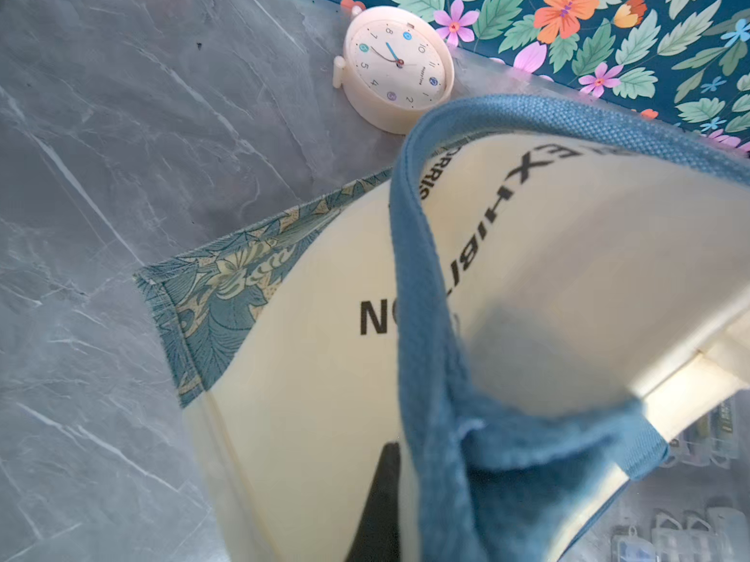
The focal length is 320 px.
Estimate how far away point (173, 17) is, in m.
0.327
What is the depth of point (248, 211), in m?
0.304
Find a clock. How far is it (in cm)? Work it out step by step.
Location: (393, 68)
Edge pixels: (374, 125), (414, 15)
Apparent size = √((414 − 374)² + (125 − 15)²) = 117 px
Physical size ≈ 13.0 cm
Depth = focal length × physical size / apparent size = 320 × 13.0 / 117 = 35.6 cm
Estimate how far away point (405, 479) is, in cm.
7.1
